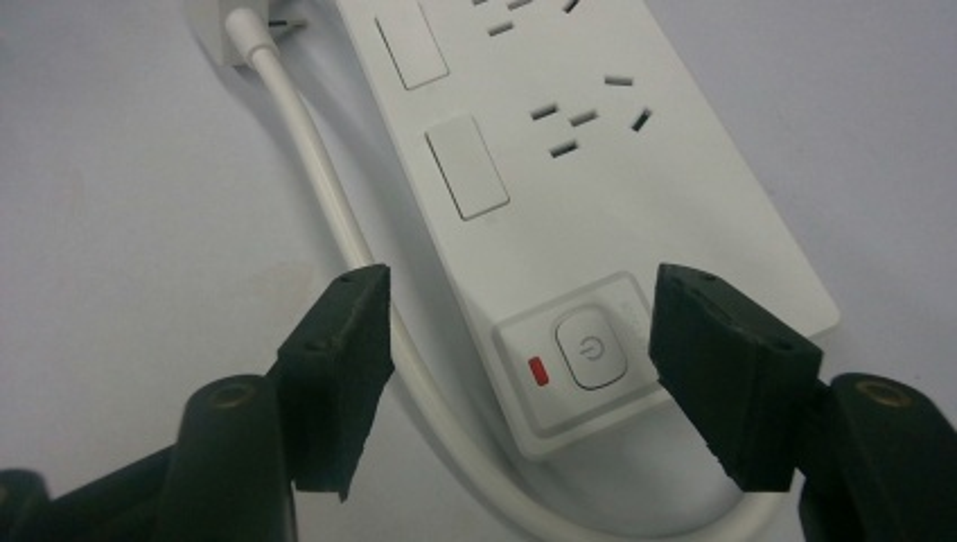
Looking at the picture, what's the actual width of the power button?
13 mm
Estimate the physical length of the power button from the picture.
18 mm
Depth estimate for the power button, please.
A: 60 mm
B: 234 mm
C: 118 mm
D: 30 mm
C: 118 mm
